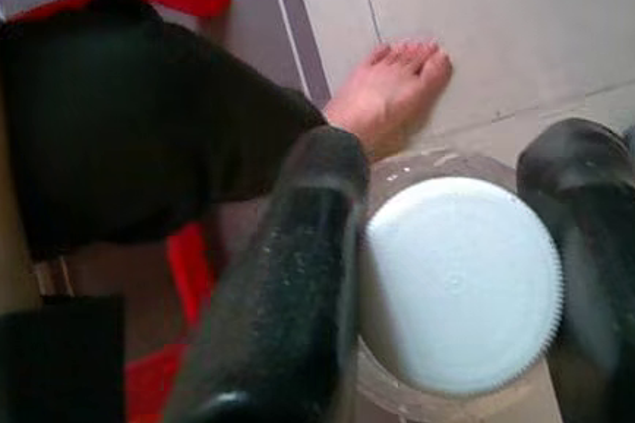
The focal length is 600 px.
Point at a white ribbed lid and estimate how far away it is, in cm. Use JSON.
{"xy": [461, 286], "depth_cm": 7.4}
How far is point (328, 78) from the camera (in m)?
0.716
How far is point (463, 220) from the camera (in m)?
0.076
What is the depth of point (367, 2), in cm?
69.6
